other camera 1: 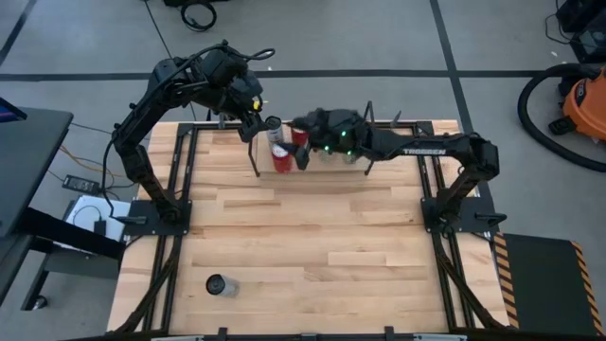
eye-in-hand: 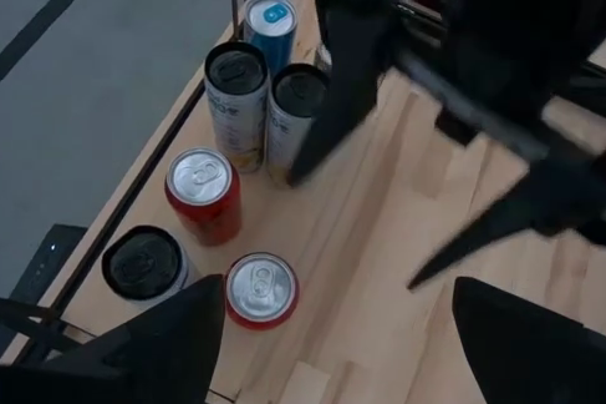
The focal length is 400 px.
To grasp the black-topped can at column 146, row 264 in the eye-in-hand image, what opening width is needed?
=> Around 5.4 centimetres, I'd say.
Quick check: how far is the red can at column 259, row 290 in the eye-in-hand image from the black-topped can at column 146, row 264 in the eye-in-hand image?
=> I get 8.8 centimetres.
